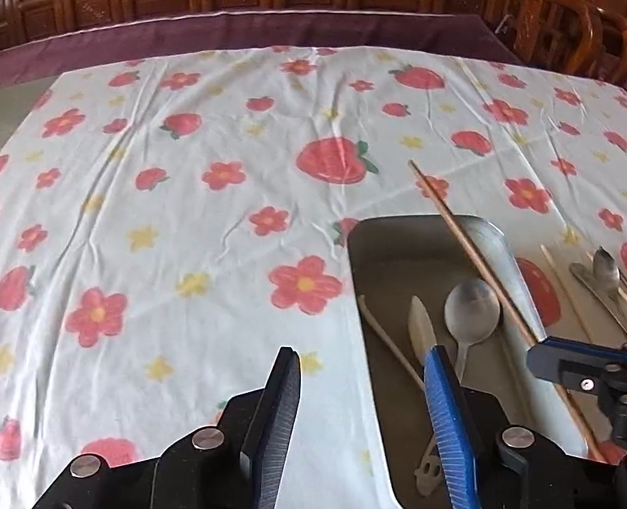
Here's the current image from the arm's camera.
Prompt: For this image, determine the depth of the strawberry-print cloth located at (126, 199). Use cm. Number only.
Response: 38.9

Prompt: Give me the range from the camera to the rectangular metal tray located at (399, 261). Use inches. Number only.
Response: 13.3

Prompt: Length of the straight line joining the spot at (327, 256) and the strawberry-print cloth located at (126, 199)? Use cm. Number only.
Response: 21.1

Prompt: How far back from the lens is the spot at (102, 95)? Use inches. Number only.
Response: 20.9

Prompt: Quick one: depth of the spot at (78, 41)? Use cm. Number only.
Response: 98.7

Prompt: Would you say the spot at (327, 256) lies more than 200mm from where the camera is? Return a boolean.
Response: True

